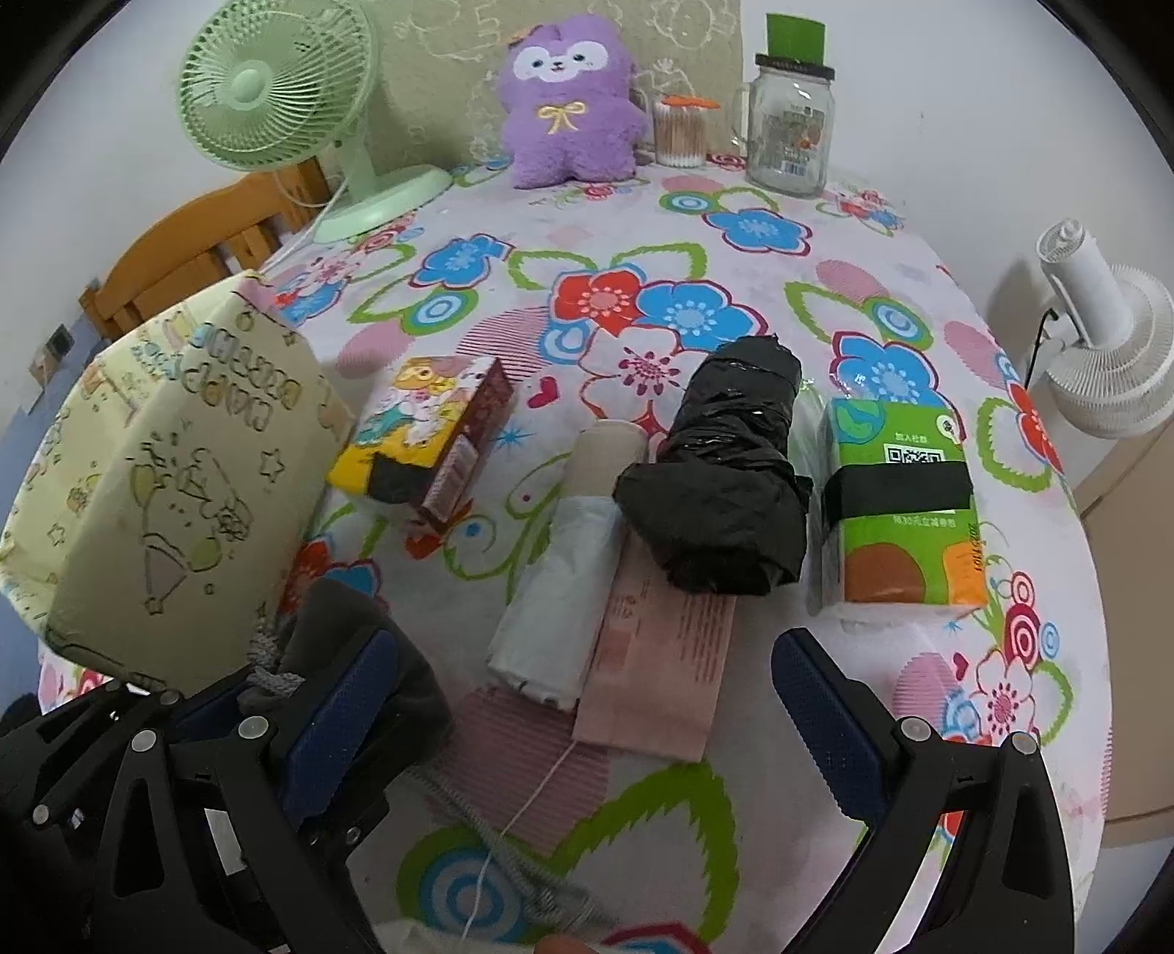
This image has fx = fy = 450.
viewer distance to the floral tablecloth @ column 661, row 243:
27.2 centimeters
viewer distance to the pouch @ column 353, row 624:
11.0 centimeters
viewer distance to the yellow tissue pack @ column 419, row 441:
16.4 centimeters
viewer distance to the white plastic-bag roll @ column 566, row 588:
13.5 centimeters
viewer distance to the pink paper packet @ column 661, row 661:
12.8 centimeters
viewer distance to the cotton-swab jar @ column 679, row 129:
33.5 centimeters
